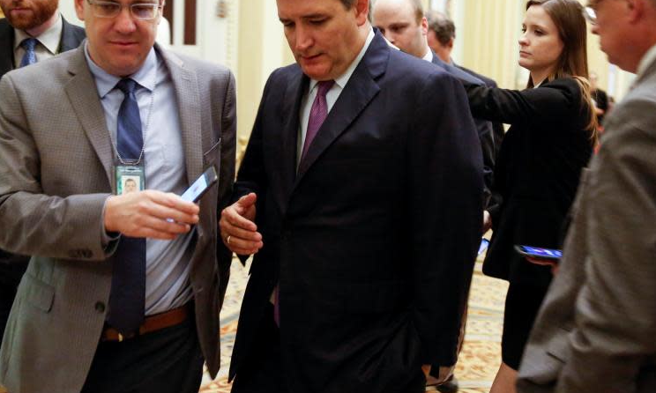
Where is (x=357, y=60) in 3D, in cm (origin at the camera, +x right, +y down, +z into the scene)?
(8, -36, 208)

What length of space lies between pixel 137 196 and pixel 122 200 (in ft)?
0.14

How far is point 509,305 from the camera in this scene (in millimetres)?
2693

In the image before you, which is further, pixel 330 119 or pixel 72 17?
pixel 72 17

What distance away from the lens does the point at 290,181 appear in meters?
2.08

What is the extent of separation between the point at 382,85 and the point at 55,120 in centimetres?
82

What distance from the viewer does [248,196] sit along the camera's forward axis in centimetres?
203

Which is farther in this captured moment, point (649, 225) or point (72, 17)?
point (72, 17)

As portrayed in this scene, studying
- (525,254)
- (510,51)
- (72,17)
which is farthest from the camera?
(510,51)

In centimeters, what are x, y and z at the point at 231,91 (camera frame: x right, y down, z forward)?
(-28, -30, 225)

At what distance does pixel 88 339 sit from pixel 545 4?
1.90 m

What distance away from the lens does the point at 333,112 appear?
2006 millimetres

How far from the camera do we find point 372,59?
2.06 metres

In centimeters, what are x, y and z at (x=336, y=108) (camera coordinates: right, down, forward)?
(2, -23, 201)

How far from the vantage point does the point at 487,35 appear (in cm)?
1449

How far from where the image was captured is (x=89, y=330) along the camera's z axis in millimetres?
1909

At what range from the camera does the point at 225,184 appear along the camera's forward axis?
233cm

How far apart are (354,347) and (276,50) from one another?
250 inches

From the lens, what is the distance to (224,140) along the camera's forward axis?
7.42 feet

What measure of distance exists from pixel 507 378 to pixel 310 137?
1.27 meters

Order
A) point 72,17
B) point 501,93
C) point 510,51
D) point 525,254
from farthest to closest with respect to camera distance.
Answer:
point 510,51 > point 72,17 > point 501,93 > point 525,254

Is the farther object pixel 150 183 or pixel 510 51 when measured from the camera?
pixel 510 51

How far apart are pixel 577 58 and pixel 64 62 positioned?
5.81 feet
